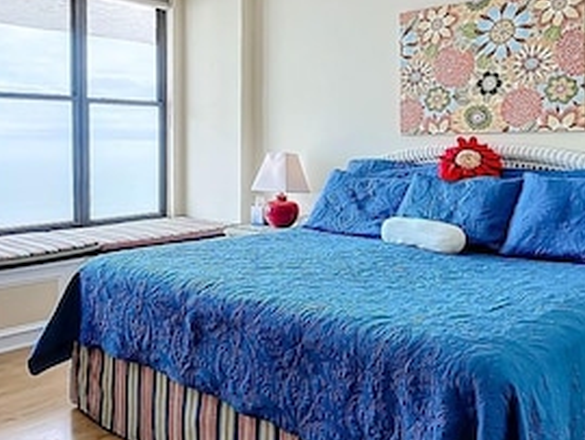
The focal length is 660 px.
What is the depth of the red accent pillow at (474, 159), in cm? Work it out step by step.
Endpoints: (438, 159), (502, 159)
True size ≈ 34.1 cm
Apparent size = 502 − 438 = 64 px
Depth = focal length × true size ÷ apparent size = 660 × 34.1 ÷ 64 = 351.7 cm
